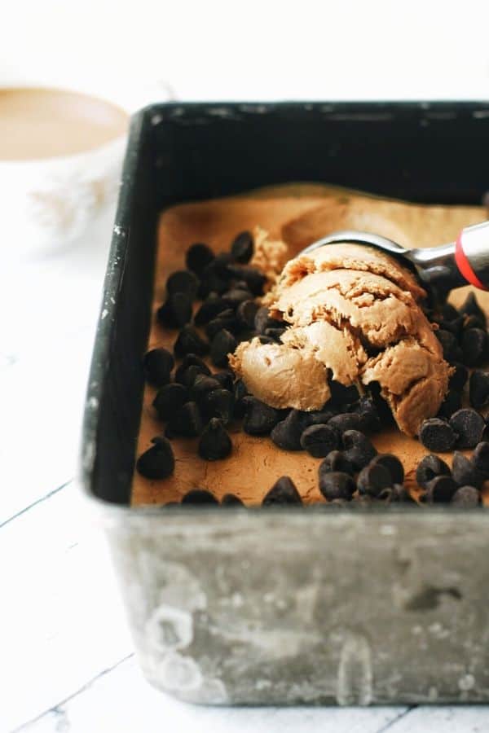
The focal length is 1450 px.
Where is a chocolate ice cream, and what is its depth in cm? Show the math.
Pixel: (348, 335)
Edge pixels: (240, 344), (441, 353)
Size in pixels = sqrt((441 - 240)^2 + (353 - 344)^2) = 201 px
Real size ≈ 5.0 cm
Distance from the camera = focal length * real size / size in pixels = 1450 * 5.0 / 201 = 36.1 cm
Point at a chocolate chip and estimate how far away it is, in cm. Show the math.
Pixel: (214, 441)
Edge pixels: (213, 460), (216, 418)
Size in pixels = sqrt((216 - 213)^2 + (460 - 418)^2) = 42 px
Real size ≈ 1.0 cm
Distance from the camera = focal length * real size / size in pixels = 1450 * 1.0 / 42 = 34.5 cm
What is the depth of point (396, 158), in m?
0.42
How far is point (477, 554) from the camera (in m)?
0.28
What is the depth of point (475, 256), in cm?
36.2
